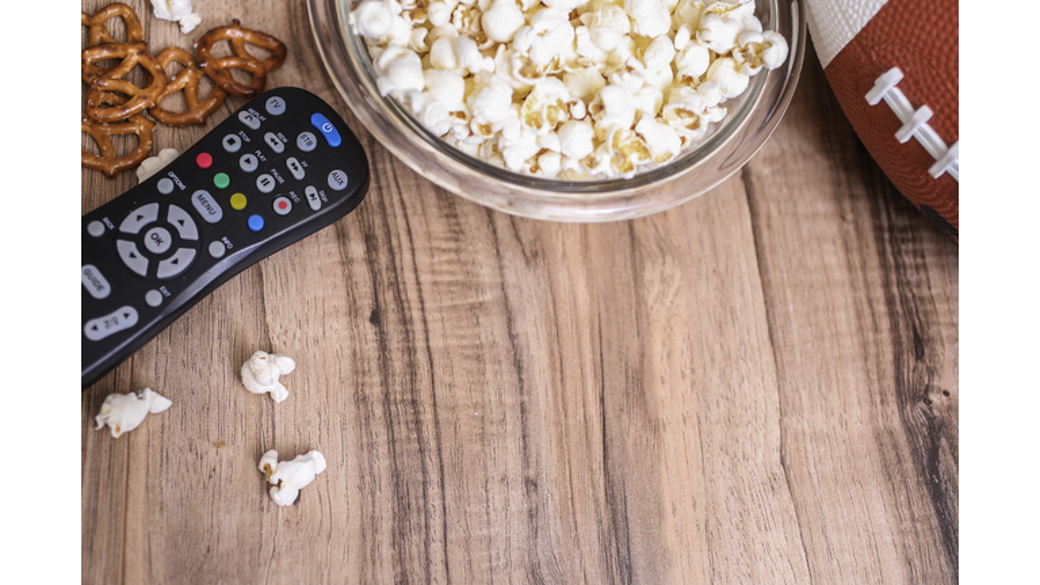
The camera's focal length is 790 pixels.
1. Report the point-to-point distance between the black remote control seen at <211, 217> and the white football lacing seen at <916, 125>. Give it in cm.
roughly 31.1 centimetres
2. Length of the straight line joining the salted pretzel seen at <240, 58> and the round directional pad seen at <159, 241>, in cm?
roughly 9.8 centimetres
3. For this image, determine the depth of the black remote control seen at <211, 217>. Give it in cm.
roughly 34.4 centimetres
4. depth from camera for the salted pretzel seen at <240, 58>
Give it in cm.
roughly 37.1 centimetres
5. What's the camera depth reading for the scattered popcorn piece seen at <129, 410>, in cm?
roughly 34.0 centimetres
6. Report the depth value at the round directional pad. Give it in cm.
roughly 33.6 centimetres
